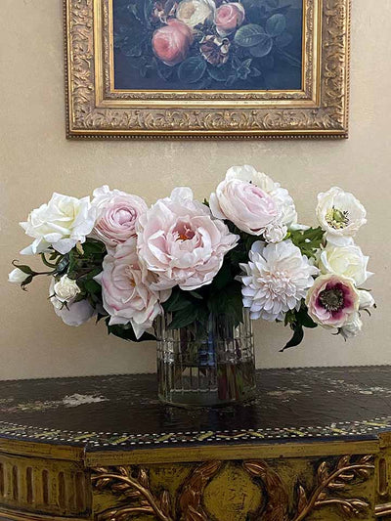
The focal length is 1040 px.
Please estimate how far the white dahlia at <275, 280> lies from the surface at <323, 393>.
Answer:
1.0 feet.
Estimate how far from the lens the clear glass vase at <205, 362> is.
Answer:
5.3 feet.
I'd like the distance from the camera to the pale pink peony at <182, 241>.
Answer:
5.0 feet.
Range to the white dahlia?
Answer:
5.0 feet.
